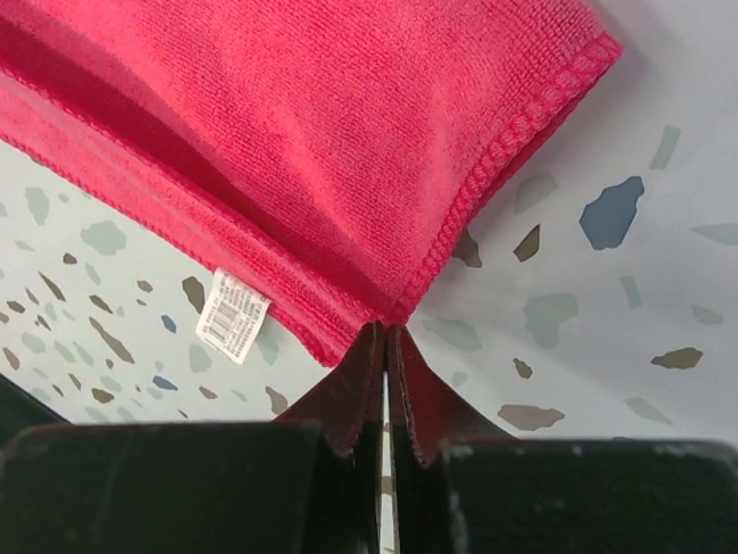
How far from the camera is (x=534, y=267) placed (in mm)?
148

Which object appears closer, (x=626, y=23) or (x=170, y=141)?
(x=626, y=23)

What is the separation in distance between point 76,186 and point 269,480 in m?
0.219

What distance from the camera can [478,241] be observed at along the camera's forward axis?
0.151 metres

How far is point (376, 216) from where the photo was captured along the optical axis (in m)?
0.162

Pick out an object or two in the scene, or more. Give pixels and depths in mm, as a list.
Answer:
- white label (232, 314): 211 mm
- towel (288, 94): 152 mm

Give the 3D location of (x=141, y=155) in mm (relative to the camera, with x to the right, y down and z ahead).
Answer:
(-79, -42, 183)

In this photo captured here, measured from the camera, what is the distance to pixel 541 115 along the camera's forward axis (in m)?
0.120

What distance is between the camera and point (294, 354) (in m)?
0.215

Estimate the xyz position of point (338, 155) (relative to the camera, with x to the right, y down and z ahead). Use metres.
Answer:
(-0.009, -0.036, 0.155)

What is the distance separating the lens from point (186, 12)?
153 millimetres

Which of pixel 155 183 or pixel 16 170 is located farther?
pixel 16 170

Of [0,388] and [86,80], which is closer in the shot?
[86,80]

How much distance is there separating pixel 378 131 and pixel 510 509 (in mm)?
129

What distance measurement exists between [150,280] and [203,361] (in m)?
0.045

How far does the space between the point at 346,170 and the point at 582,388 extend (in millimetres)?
102

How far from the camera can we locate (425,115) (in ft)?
0.453

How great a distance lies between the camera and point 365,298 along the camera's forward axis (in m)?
0.176
